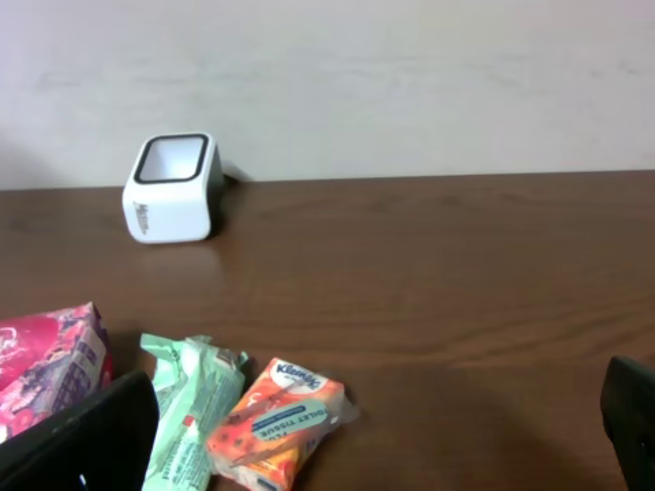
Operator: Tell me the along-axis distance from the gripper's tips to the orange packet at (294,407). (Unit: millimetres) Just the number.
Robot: 116
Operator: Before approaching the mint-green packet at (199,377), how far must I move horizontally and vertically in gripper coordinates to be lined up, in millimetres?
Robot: 104 to the left, 114 down
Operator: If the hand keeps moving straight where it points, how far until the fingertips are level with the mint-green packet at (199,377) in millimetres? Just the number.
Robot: 138
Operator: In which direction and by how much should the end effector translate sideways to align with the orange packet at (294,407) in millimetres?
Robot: 43 to the left
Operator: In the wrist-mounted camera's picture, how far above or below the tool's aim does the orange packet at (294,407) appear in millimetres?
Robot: 116 down
